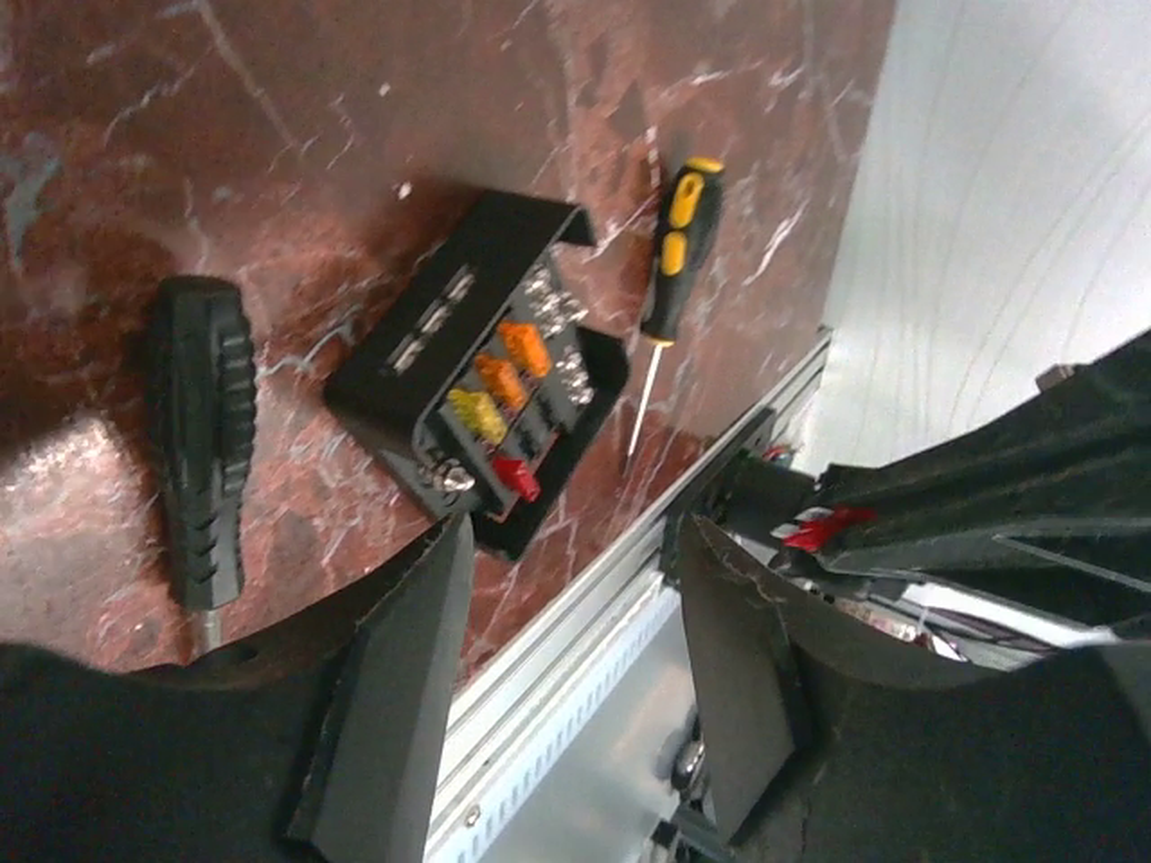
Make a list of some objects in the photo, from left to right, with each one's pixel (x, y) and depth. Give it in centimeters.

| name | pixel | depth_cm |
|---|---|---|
| black screwdriver | [202, 371] | 13.4 |
| black bit holder box | [391, 392] | 17.5 |
| orange screwdriver bit | [500, 378] | 19.4 |
| red screwdriver bit | [515, 473] | 21.7 |
| orange screwdriver bit | [524, 342] | 19.8 |
| yellow black screwdriver | [689, 216] | 30.4 |

